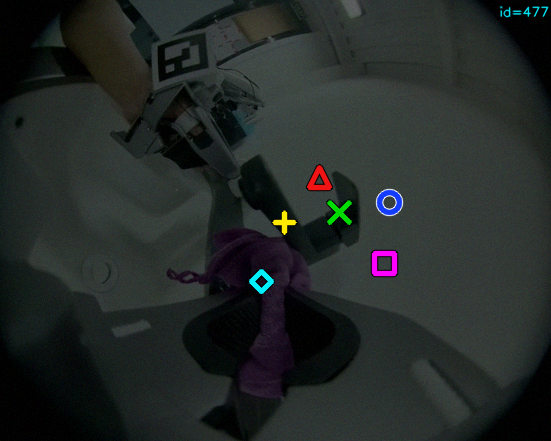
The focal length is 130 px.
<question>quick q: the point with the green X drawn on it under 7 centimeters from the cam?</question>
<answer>No</answer>
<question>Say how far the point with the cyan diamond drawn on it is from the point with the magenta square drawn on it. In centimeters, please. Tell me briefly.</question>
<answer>Around 17.6 centimeters.</answer>
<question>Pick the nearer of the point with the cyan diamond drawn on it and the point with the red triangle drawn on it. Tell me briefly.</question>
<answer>It's the point with the cyan diamond drawn on it.</answer>
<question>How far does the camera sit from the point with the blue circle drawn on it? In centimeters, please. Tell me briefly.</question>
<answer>Its depth is about 18.8 centimeters.</answer>
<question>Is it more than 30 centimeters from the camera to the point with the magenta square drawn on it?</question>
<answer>No</answer>
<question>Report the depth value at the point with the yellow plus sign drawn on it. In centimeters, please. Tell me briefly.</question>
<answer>Its depth is about 8.9 centimeters.</answer>
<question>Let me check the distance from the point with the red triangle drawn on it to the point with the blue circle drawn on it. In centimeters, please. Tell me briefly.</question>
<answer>Estimated: 16.2 centimeters.</answer>
